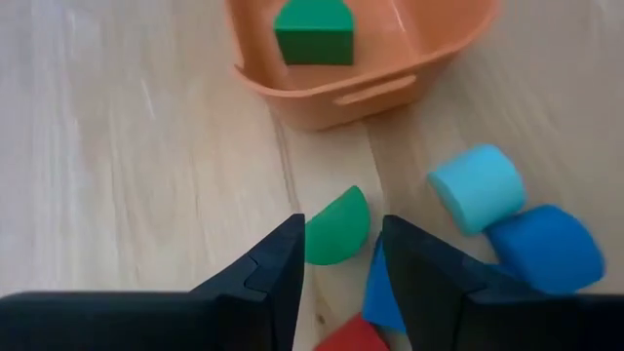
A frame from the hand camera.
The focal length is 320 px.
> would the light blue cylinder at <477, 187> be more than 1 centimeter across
Yes.
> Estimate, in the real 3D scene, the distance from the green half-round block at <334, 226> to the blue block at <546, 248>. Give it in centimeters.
8.8
